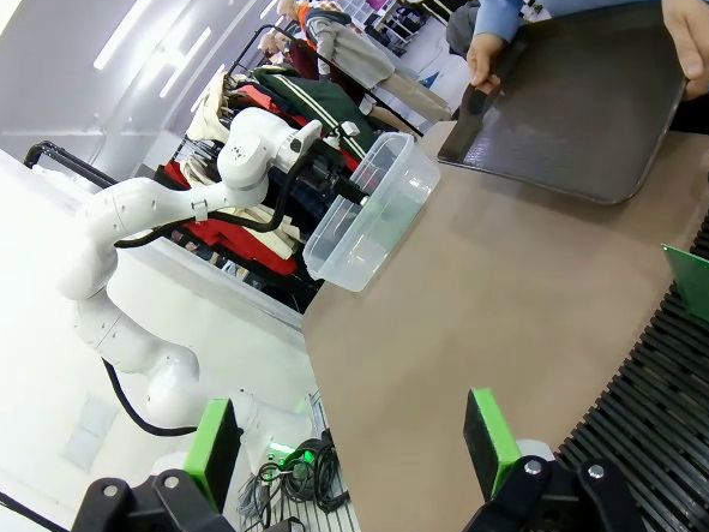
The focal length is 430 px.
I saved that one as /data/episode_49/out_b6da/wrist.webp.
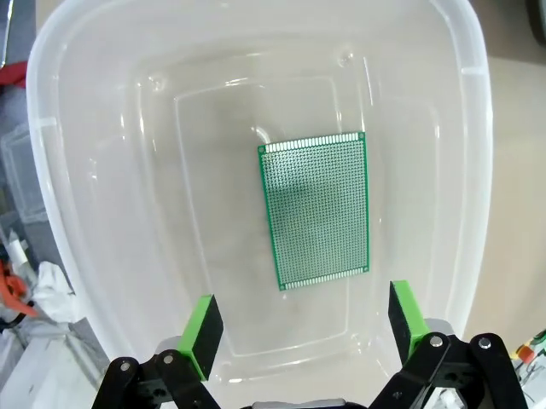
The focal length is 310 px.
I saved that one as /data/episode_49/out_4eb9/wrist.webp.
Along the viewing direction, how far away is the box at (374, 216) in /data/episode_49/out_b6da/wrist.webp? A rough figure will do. 78cm
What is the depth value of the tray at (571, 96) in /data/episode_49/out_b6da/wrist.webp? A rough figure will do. 49cm
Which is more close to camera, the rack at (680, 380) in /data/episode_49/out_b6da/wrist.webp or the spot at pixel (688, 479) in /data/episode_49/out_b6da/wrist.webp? The spot at pixel (688, 479) in /data/episode_49/out_b6da/wrist.webp
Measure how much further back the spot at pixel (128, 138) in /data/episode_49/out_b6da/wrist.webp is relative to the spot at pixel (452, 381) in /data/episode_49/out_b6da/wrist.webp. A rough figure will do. 411cm
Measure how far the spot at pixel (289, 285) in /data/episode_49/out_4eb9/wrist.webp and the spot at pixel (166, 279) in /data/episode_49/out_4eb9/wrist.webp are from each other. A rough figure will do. 10cm
